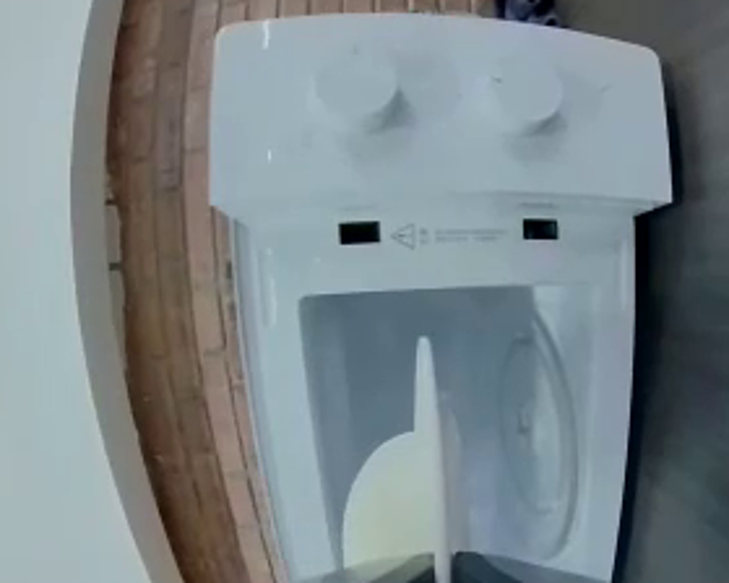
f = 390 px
The depth of the surface at (206, 100) is 72.8 cm.
The distance from the camera to the surface at (519, 443) is 35.0 cm.
Between the surface at (415, 230) and the surface at (641, 579), the distance is 29.8 cm.
From where the picture was taken, the surface at (180, 553) is about 75.6 cm away.
